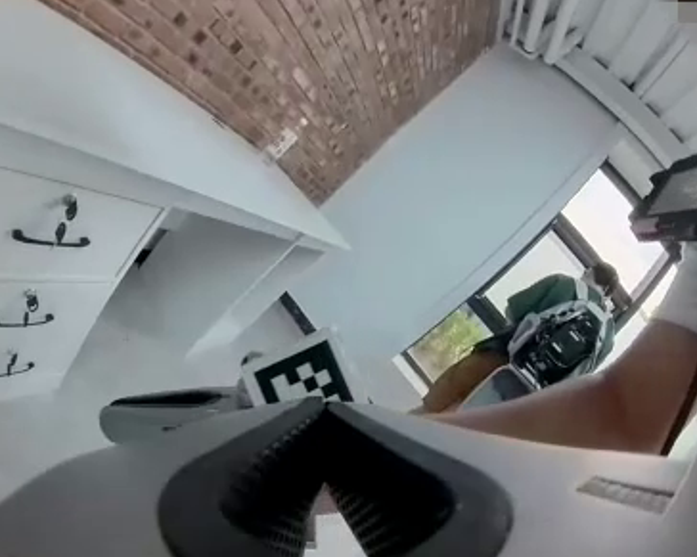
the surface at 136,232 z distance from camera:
1.3 feet
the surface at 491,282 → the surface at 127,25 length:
7.9 feet
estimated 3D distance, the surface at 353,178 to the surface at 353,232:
1.4 feet
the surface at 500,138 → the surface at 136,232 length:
7.3 feet
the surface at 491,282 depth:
6.8 feet
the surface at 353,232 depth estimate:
6.8 feet
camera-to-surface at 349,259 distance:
6.8 feet
